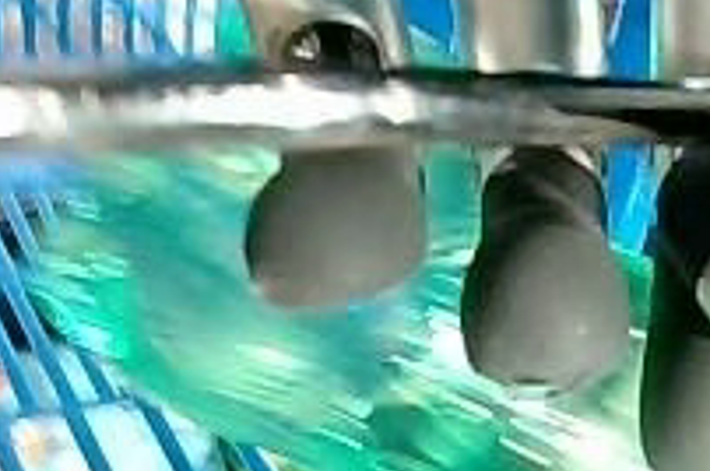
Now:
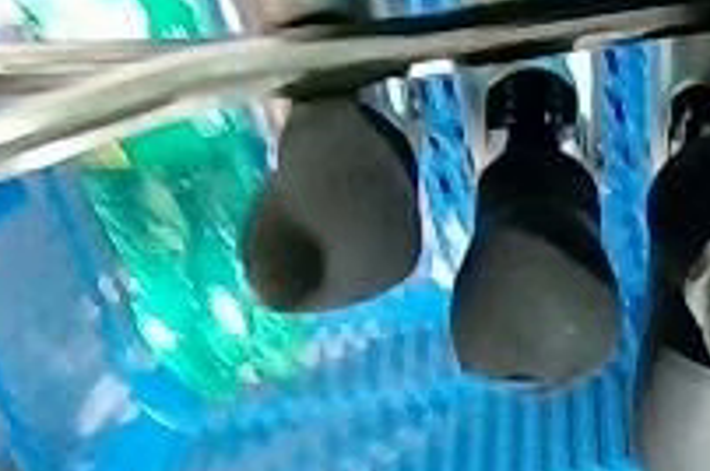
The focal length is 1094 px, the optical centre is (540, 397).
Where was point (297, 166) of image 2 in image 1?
moved
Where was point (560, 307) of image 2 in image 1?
moved
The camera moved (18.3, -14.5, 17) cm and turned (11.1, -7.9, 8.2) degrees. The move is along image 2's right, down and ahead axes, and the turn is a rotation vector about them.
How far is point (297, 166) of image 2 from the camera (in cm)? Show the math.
Match in image 1: it moved, so can't triangulate
Estimated depth ≈ 11.4 cm
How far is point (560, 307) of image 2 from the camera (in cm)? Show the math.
Match in image 1: it moved, so can't triangulate
Estimated depth ≈ 11.6 cm
